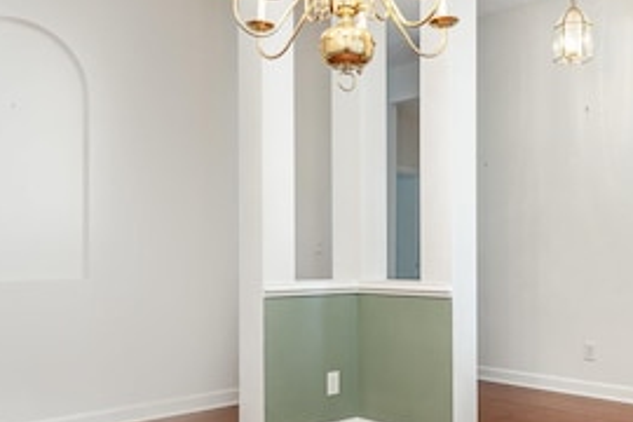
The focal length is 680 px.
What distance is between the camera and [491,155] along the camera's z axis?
5.51m

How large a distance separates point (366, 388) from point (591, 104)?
8.86ft

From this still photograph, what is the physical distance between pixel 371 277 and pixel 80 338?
1.75 m

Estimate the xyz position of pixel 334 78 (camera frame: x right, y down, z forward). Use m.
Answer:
(0.12, -0.77, 4.10)

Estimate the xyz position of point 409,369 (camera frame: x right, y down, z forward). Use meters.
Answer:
(0.50, 0.85, 3.56)

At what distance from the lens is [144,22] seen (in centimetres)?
446

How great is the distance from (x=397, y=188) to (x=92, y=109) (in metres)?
4.02

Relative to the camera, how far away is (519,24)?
5.34 meters

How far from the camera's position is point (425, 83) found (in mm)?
3582

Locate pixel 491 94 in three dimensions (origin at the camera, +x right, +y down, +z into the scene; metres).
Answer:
(1.44, -0.93, 5.54)

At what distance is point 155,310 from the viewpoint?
14.4 ft

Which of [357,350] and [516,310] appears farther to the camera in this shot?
[516,310]

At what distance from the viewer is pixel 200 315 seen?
15.0 ft

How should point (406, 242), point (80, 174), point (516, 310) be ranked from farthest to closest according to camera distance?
point (406, 242), point (516, 310), point (80, 174)

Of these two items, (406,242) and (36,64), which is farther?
(406,242)

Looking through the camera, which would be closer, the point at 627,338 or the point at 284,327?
the point at 284,327

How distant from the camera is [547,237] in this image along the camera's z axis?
508cm

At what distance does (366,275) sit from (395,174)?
3440 millimetres

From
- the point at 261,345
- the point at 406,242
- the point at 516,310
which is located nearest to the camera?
the point at 261,345

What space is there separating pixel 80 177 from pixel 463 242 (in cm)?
232

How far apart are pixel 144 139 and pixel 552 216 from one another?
2.99 metres

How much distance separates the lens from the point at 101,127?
4.26 metres

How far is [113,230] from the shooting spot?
4261mm
